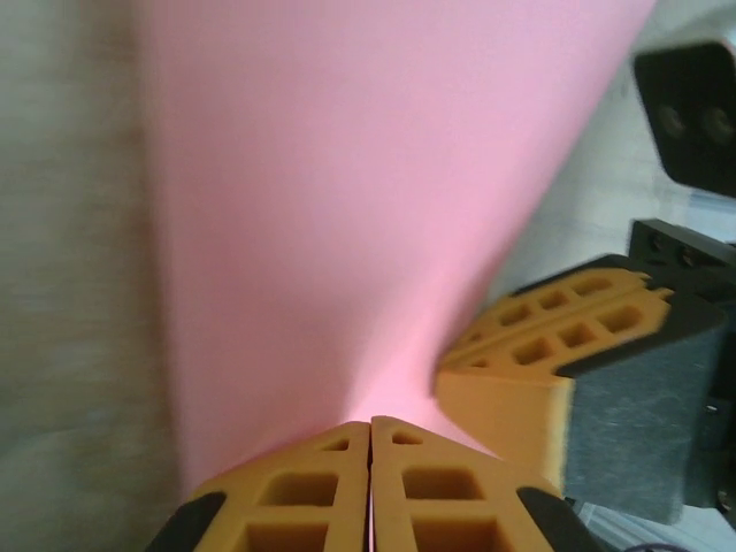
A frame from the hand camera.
Give me the depth of the paper at pixel (368, 196). I need it in inches. -> about 3.5 inches
Estimate how far from the lens the point at (472, 68) is. I need it in inches. -> about 4.0 inches
So is the point at (521, 105) further from the camera than 3.3 inches, would you say? Return a boolean. -> true
Compute the depth of the point at (237, 464) in camera coordinates. I need it in inches. -> about 3.3 inches
